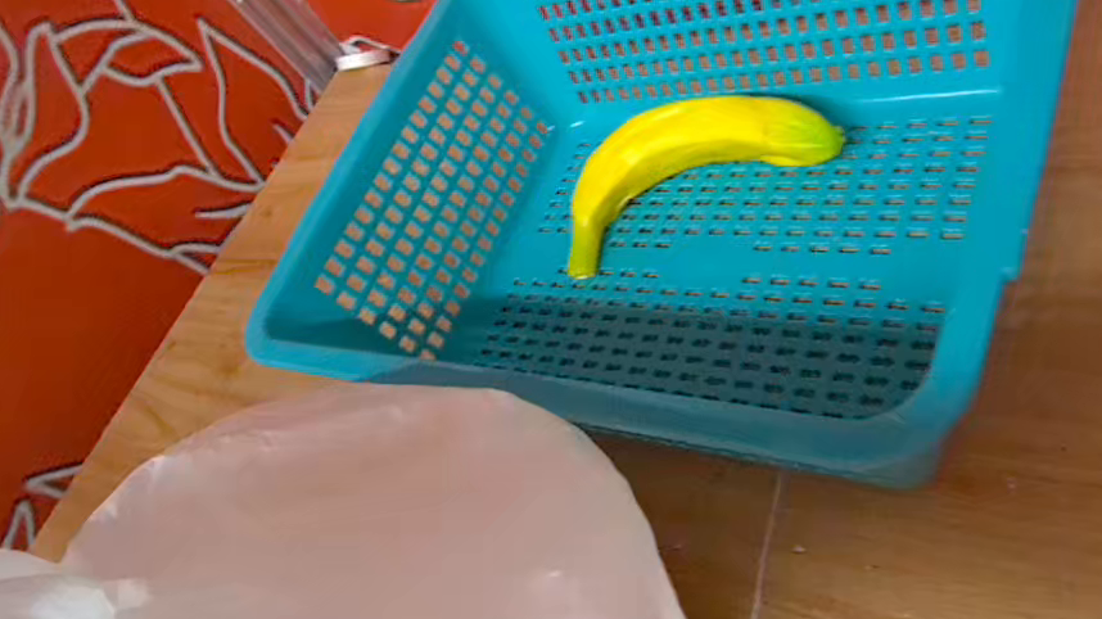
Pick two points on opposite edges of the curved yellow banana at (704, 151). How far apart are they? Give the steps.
Real span ≈ 13.6 cm
Edge pixels: (573, 216), (801, 104)
Apparent span = √((801 − 573)² + (216 − 104)²) = 254 px
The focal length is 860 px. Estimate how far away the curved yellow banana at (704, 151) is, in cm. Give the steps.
Depth = focal length × real span ÷ apparent span = 860 × 13.6 ÷ 254 = 46.0 cm
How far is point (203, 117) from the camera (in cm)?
74.7
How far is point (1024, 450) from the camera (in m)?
0.323
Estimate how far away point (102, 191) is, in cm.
68.7
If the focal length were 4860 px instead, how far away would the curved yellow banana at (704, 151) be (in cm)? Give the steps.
Depth = focal length × real span ÷ apparent span = 4860 × 13.6 ÷ 254 = 260.2 cm
